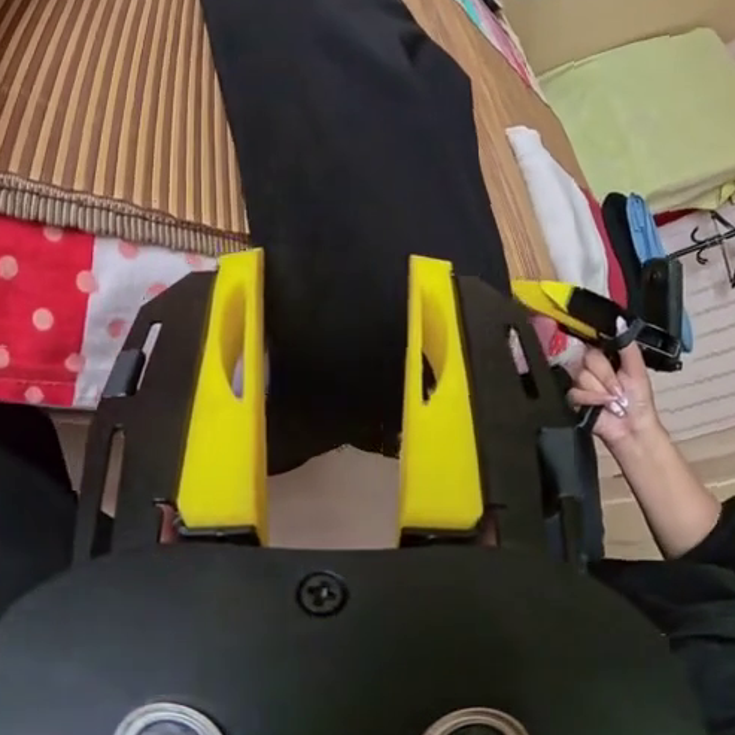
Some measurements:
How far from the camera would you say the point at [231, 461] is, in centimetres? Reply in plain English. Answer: From the viewpoint of this photo, the point at [231, 461] is 7.4 cm away.
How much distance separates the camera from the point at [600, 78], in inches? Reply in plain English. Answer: The distance from the camera to the point at [600, 78] is 61.1 in.
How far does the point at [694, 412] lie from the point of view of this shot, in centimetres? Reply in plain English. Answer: The point at [694, 412] is at a depth of 180.0 cm.
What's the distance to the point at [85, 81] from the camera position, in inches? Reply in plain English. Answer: Relative to the camera, the point at [85, 81] sits at a depth of 4.5 in.
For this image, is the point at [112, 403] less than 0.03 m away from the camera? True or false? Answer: false
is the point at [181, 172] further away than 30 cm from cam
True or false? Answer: false
